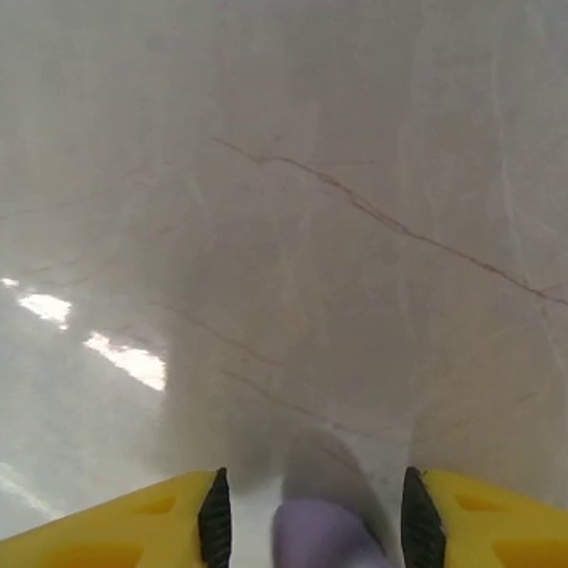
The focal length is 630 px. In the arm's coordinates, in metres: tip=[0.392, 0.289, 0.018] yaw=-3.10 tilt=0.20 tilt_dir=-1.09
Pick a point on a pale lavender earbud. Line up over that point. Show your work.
Pale lavender earbud: pixel (320, 560)
Spot straight below the gripper: (315, 493)
Offset right in the picture: about 0.002 m
Offset up in the picture: about -0.007 m
Picture right, in the arm's axes = (cos(yaw), sin(yaw)) = (cos(-3.10), sin(-3.10)) = (-0.999, -0.042)
Picture up, in the arm's axes = (-sin(yaw), cos(yaw)) = (0.042, -0.999)
Move = offset right * picture right + offset up * picture up = 0.002 * (-0.999, -0.042) + (-0.007) * (0.042, -0.999) = (-0.002, 0.007) m
Goal = tip + move = (0.392, 0.289) + (-0.002, 0.007) = (0.390, 0.296) m
Distance to move = sqrt((-0.002)^2 + 0.007^2) = 0.007 m
Lined up to begin with (within 0.02 m)? 0.007 < 0.02, so yes
